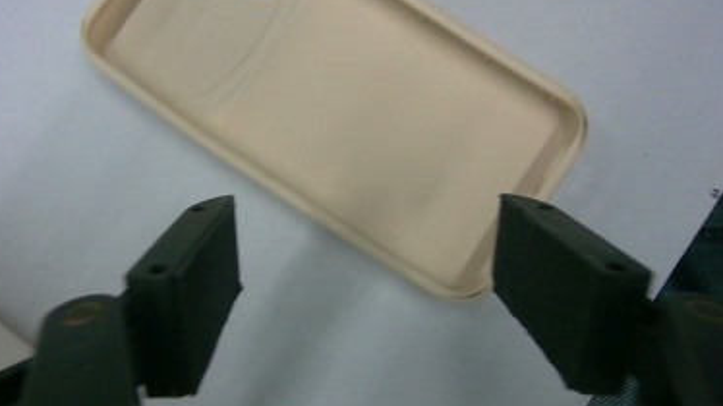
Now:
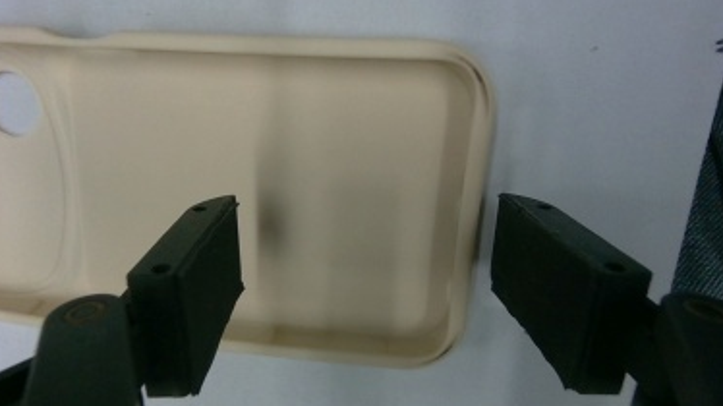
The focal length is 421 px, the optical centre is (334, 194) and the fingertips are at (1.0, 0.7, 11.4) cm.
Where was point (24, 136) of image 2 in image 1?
out of view
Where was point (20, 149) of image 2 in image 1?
[241, 6]
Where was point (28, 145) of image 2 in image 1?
[249, 7]
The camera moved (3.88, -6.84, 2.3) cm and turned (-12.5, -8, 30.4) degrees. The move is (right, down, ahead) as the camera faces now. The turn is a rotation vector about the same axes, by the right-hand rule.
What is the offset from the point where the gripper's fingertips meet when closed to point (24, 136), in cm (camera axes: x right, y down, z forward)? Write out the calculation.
Match in image 1: out of view, so can't triangulate
Depth ~ 12.2 cm
Right of the camera = (x - centre x) * depth / focal length = (24 - 334) * 12.2 / 421 = -9.0 cm
Down from the camera = (y - centre y) * depth / focal length = (136 - 194) * 12.2 / 421 = -1.7 cm
From the fingertips = (right, down, depth) - fingertips = (-9.0, -1.7, 12.2) - (1.0, 0.7, 11.4) = (-10.0, -2.4, 0.8) cm
Between the fingers? no
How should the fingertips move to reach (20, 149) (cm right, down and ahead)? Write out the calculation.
Match in image 1: (241, 6)
Lens distortion: small
Without the rotation = (241, 6) rotated by (12.5, 8, -30.4) degrees = (179, -36)
Shift in y = -36 - 149 = -185 px
Pixels from centre = -36 - 194 = -230 px
Depth = (focal length * move down - pixels from centre * move ahead) / shift = (421 * (-6.84) - (-230) * 2.3) / (-185) = (-2879.64 - (-529)) / (-185) = -2350.64 / (-185) = 12.7 cm
Right of the camera = (x - centre x) * depth / focal length = (20 - 334) * 12.7 / 421 = -9.5 cm
Down from the camera = (y - centre y) * depth / focal length = (149 - 194) * 12.7 / 421 = -1.4 cm
From the fingertips = (right, down, depth) - fingertips = (-9.5, -1.4, 12.7) - (1.0, 0.7, 11.4) = (-10.5, -2.1, 1.3) cm
Between the fingers? no
